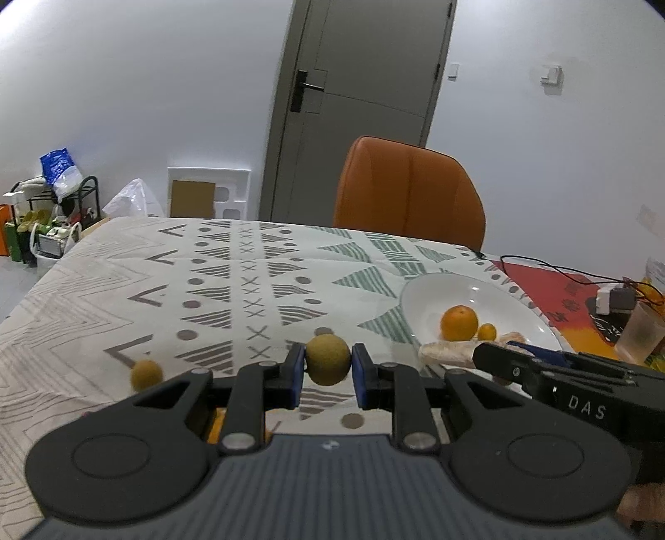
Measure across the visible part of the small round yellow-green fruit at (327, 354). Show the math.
Real size ≈ 2.4 cm
Endpoints: (326, 334), (330, 385)
Apparent size = √((330 - 326)² + (385 - 334)²) = 51 px
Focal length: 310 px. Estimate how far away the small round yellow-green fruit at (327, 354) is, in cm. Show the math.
Distance = focal length × real size / apparent size = 310 × 2.4 / 51 = 14.6 cm
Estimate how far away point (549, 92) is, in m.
0.766
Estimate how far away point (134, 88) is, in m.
1.148
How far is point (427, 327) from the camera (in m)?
0.320
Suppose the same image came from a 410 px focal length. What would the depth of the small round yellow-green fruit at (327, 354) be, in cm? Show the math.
Distance = focal length × real size / apparent size = 410 × 2.4 / 51 = 19.3 cm
